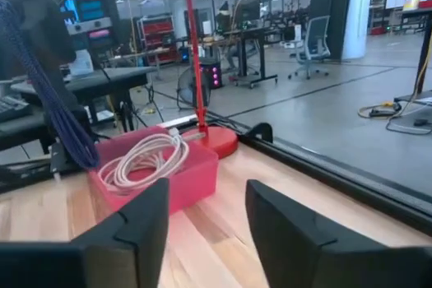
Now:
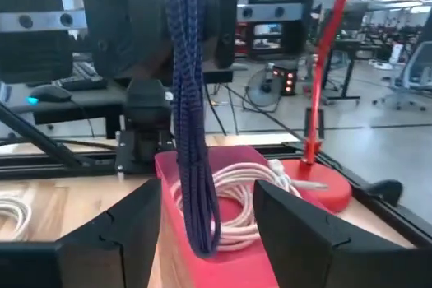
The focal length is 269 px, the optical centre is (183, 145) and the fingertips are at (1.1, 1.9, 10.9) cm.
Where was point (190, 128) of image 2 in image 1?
[41, 89]
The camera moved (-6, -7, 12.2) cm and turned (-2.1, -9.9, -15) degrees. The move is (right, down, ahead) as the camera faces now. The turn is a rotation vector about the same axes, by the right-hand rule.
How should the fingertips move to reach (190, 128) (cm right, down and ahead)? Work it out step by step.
In image 1: (41, 89)
Lens distortion: small
Corrected for the turn = (41, 89) rotated by (2.1, 9.9, 15) degrees = (113, 56)
Shift in x = 113 - 190 = -77 px
Pixels from centre = 113 - 183 = -70 px
Depth = (focal length · move right - pixels from centre · move ahead) / shift = (269 · (-6) - (-70) · 12.2) / (-77) = (-1614 - (-854)) / (-77) = -760 / (-77) = 9.9 cm
Right of the camera = (x - centre x) · depth / focal length = (190 - 183) · 9.9 / 269 = 0.3 cm
Down from the camera = (y - centre y) · depth / focal length = (128 - 145) · 9.9 / 269 = -0.6 cm
Offset = (right, down, depth) - fingertips = (0.3, -0.6, 9.9) - (1.1, 1.9, 10.9) = (-0.8, -2.5, -1.0) cm
Is that point where the fingertips would close? no
